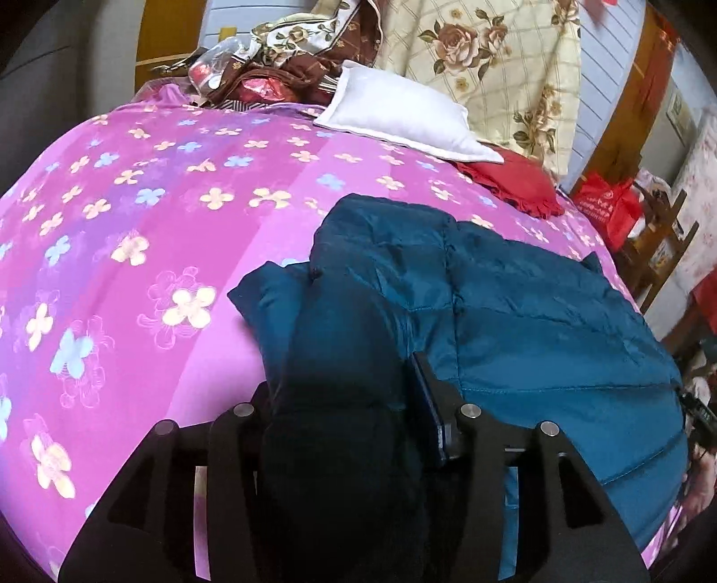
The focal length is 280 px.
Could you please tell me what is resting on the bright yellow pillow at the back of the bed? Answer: There's no bright yellow pillow; the pillow at the back is white.
I need the depth offset of the white pillow @ (403, 121) relative to the jacket @ (515, 314), please. Answer: Approximately 36.9 cm
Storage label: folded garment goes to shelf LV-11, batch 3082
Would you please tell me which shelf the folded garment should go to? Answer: Shelf LV-11
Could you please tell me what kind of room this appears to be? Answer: It appears to be a bedroom.
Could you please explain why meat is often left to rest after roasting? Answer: Resting helps the meat hold on to its juices when it is cut.
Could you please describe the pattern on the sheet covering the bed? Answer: It has small cream and blue flowers scattered over pink and purple.
Are the camera and the spot at pixel (429, 107) separated by more than 20 cm? Answer: Yes
The bed @ (134, 224) and the jacket @ (515, 314): distance? Answer: Approximately 32.3 cm
